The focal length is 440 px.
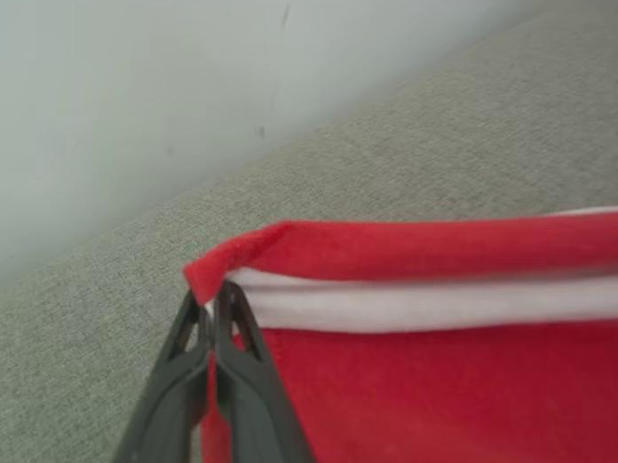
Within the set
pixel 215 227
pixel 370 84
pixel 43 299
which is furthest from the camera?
pixel 370 84

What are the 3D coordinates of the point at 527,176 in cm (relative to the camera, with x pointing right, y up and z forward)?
(9.0, 2.3, 20.9)

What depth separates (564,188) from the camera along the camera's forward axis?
0.20 metres

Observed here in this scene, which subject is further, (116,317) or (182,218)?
(182,218)

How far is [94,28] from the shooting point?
0.754ft

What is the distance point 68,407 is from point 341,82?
350 millimetres

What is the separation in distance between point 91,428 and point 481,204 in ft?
0.55

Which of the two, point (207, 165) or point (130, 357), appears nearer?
point (130, 357)

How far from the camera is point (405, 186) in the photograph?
0.21 meters

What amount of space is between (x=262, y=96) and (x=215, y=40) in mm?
65

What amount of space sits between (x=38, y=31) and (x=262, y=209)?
0.16m

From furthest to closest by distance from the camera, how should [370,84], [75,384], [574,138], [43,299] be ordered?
[370,84] > [574,138] > [43,299] > [75,384]

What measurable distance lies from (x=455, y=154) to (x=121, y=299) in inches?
6.50

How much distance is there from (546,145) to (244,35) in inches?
7.69

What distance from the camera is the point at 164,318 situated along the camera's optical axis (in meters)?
0.14

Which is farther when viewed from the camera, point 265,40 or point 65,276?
point 265,40

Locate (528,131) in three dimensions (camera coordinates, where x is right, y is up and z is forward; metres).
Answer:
(0.102, 0.047, 0.236)

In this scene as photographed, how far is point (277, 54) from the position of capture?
33.2cm

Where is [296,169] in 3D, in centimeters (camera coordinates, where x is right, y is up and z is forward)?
(-0.7, 3.1, 22.3)

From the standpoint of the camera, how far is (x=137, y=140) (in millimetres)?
285

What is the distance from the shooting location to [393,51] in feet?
1.39

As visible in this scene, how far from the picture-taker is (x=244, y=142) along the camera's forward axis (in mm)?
356

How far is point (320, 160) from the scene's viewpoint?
22.9 centimetres
